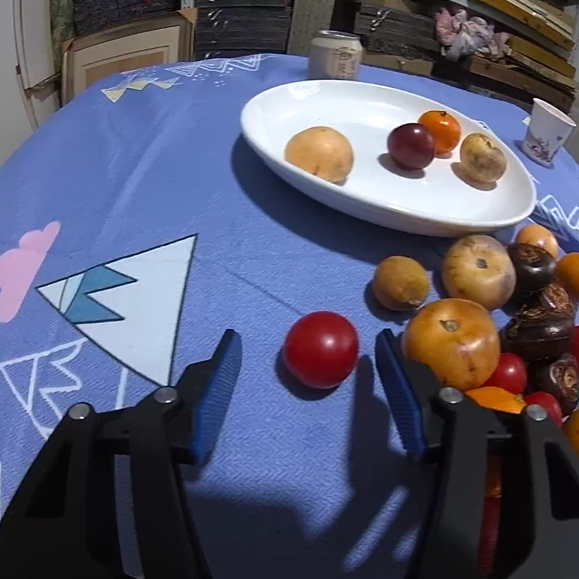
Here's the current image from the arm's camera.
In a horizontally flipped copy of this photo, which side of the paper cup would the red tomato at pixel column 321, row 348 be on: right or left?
Right.
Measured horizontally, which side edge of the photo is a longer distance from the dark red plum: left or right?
Left.
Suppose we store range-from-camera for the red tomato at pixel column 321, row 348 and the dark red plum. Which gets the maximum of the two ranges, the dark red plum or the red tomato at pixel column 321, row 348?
The dark red plum.
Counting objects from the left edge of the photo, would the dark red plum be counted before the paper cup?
Yes.
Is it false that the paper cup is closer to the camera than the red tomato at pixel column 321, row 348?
Yes.
